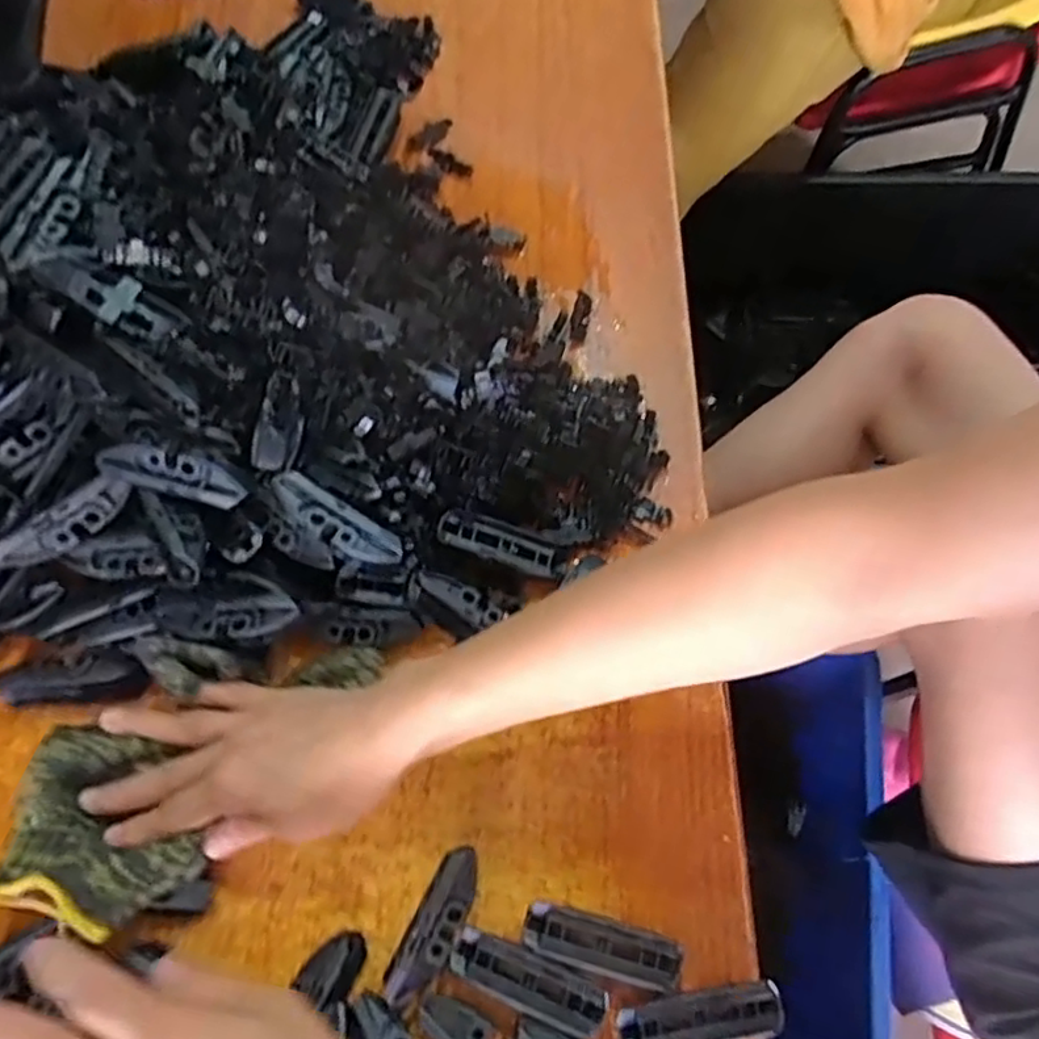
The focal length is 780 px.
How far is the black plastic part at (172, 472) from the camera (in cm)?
38.4
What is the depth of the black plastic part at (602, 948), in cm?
36.1
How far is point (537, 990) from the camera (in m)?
0.346
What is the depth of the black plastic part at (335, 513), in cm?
39.3
